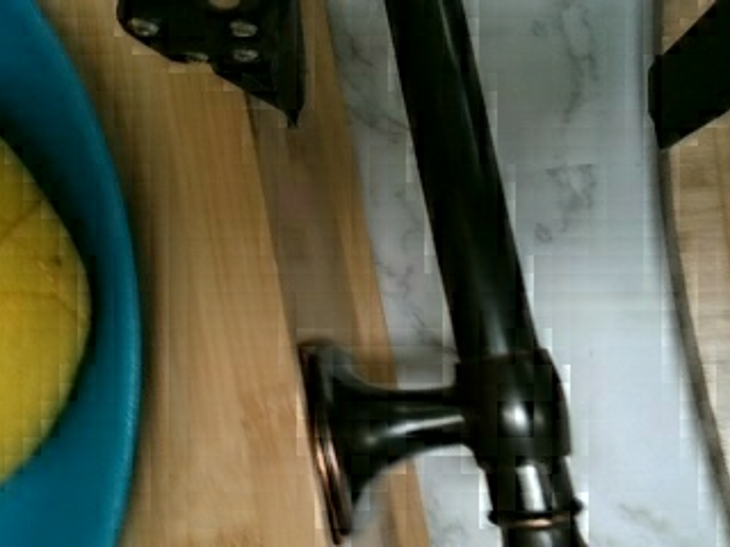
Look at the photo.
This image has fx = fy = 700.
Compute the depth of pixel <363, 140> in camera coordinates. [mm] 287 millimeters.
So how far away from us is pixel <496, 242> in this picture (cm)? 19.0 centimeters.
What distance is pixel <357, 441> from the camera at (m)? 0.176 meters.
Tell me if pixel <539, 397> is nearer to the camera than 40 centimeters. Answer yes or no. Yes.
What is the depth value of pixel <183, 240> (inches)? 6.3 inches.
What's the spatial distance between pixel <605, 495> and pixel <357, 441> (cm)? 13.0 centimeters.
